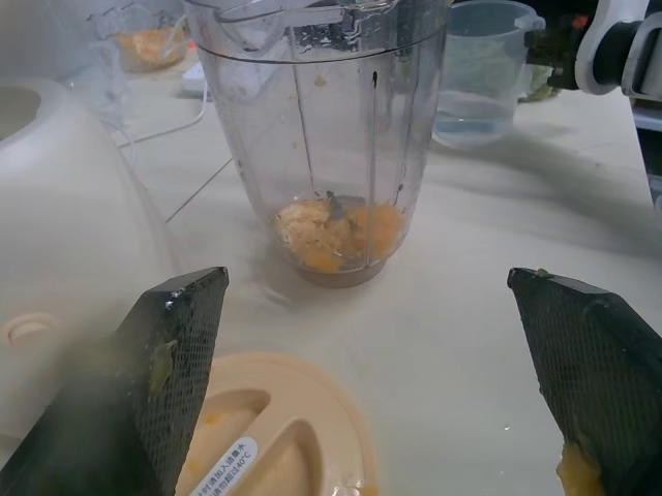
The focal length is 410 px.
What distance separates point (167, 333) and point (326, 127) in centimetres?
13.4

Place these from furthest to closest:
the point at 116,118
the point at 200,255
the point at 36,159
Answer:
the point at 116,118
the point at 200,255
the point at 36,159

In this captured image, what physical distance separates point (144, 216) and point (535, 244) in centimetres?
26.6

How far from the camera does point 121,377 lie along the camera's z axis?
0.184 ft

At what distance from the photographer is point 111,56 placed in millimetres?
564

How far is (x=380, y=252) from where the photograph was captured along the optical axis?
262 millimetres

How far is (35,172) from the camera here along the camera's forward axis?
0.506 feet

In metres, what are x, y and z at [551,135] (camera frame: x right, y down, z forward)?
(0.232, -0.117, 0.420)

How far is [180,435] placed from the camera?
70mm

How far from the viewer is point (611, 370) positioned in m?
0.064

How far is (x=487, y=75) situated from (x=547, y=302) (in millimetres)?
331

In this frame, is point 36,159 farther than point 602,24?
No

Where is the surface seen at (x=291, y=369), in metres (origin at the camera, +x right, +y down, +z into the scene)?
(-0.020, 0.064, 0.214)

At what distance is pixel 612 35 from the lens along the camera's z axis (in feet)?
0.923

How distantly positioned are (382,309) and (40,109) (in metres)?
0.214

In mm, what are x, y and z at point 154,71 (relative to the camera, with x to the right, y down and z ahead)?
(-267, -271, 623)

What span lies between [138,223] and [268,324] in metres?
0.104

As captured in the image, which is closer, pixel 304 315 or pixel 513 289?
pixel 513 289

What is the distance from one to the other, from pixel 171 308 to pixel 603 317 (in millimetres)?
73

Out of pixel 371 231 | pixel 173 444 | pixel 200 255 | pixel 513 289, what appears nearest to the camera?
pixel 173 444

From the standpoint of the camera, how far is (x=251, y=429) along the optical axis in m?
0.186

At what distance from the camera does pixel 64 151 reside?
16.4 centimetres

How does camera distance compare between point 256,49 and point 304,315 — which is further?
point 304,315
